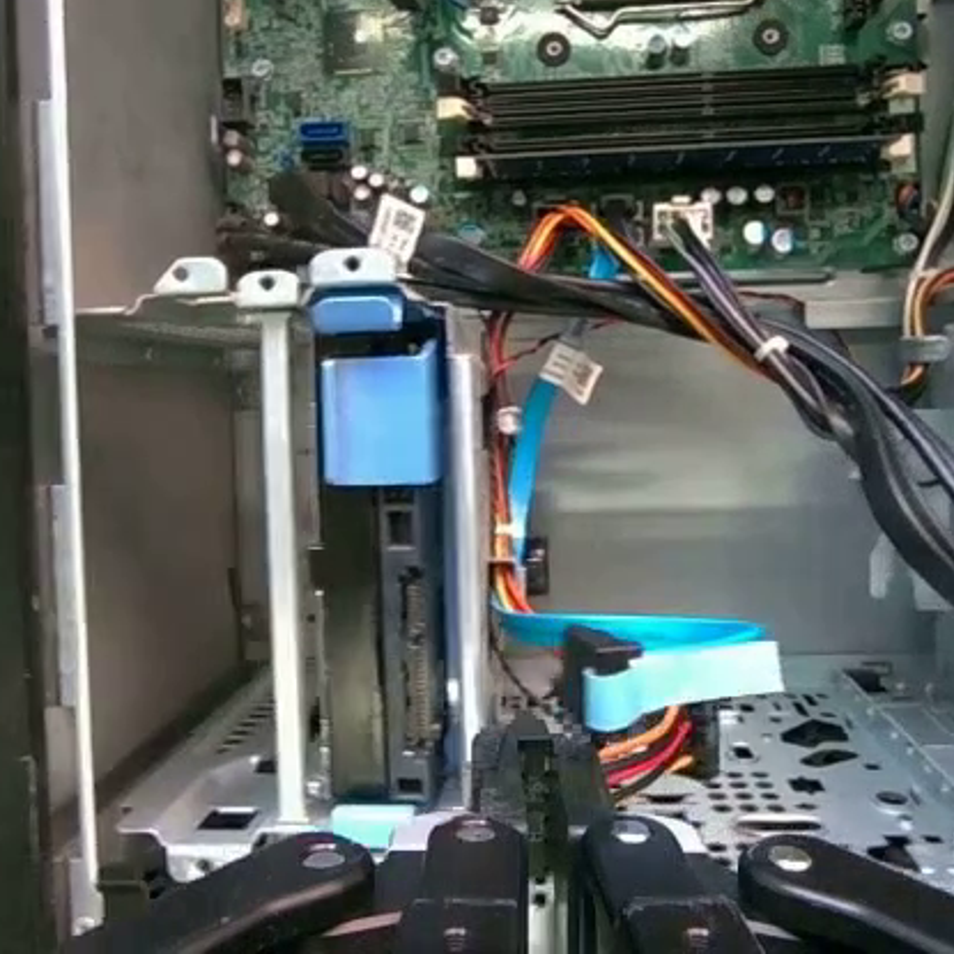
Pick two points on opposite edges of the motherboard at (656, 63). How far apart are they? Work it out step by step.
Real size ≈ 24.1 cm
Opposite edges: (224, 63), (920, 63)
Apparent size = 920 − 224 = 696 px
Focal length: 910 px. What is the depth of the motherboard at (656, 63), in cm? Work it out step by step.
Depth = focal length × real size ÷ apparent size = 910 × 24.1 ÷ 696 = 31.5 cm
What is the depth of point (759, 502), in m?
0.33
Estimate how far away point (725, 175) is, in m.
0.31
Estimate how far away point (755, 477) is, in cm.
33.3
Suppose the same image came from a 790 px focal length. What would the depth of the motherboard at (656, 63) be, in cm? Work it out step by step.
Depth = focal length × real size ÷ apparent size = 790 × 24.1 ÷ 696 = 27.4 cm
